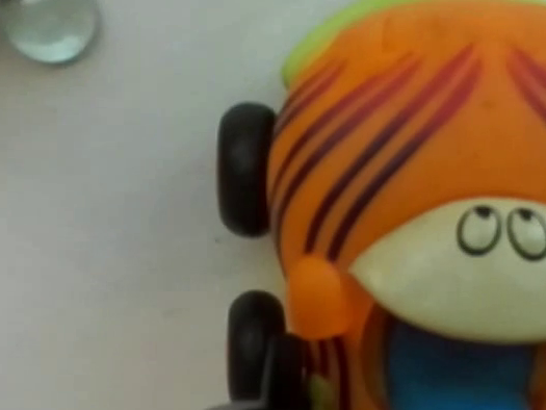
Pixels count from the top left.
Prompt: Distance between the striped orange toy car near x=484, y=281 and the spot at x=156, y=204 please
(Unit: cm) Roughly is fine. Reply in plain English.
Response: A string stretched from the striped orange toy car near x=484, y=281 to the spot at x=156, y=204 would measure 10 cm.

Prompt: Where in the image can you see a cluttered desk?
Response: This image doesn't seem to have a cluttered desk in it.

